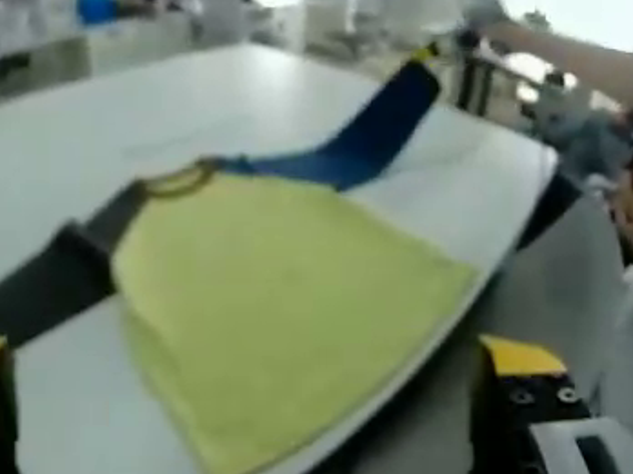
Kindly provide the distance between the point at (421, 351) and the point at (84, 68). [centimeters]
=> 264.2 centimetres
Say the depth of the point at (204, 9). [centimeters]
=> 230.6 centimetres
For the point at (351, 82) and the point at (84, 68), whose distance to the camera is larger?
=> The point at (84, 68)
